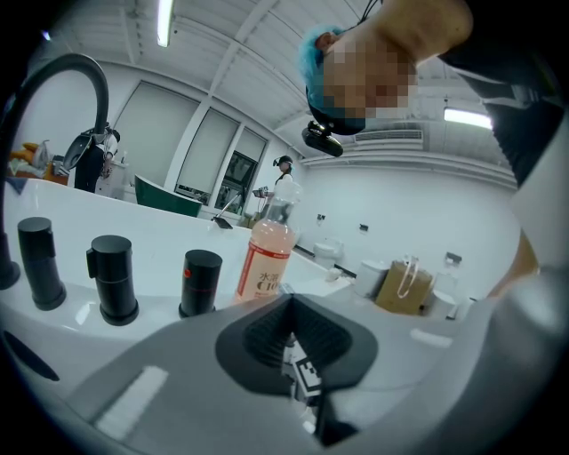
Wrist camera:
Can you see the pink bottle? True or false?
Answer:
true
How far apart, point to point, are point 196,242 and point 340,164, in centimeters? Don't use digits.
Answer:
three hundred forty-eight centimetres
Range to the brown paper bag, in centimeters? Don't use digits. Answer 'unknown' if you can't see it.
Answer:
one hundred twenty-one centimetres
